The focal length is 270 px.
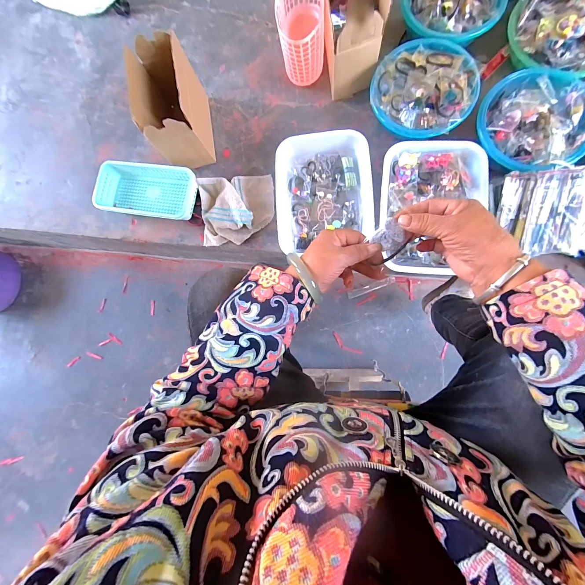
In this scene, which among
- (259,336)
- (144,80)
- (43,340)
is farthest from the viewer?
(43,340)

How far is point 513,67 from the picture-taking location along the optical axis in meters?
0.666

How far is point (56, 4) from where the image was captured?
82.0 cm

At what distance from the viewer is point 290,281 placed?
1.078 feet

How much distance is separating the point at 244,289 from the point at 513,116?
0.654m

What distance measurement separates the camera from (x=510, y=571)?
11.9cm

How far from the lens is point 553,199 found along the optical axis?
50.9 centimetres

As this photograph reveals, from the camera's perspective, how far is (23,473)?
0.947 m

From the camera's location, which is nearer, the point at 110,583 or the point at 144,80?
the point at 110,583

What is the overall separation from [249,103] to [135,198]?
15.92 inches

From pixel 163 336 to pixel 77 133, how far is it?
0.646 meters

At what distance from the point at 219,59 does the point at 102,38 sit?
0.386m

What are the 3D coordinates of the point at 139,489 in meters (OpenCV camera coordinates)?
(-0.111, 0.143, 0.197)

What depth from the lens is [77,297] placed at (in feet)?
3.076

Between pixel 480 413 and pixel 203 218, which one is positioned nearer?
pixel 480 413

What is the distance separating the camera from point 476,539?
5.25 inches

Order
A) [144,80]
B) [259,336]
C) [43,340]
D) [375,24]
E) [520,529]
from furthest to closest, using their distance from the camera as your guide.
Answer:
[43,340] → [144,80] → [375,24] → [259,336] → [520,529]

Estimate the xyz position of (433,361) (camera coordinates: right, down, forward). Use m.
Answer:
(0.414, 0.203, 0.794)

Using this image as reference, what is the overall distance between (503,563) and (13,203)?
1.185 meters

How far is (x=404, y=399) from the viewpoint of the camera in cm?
54.2

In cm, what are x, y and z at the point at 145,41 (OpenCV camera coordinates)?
(-31.8, -54.3, 58.6)

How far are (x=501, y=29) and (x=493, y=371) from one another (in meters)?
0.844

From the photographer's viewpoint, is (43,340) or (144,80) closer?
(144,80)
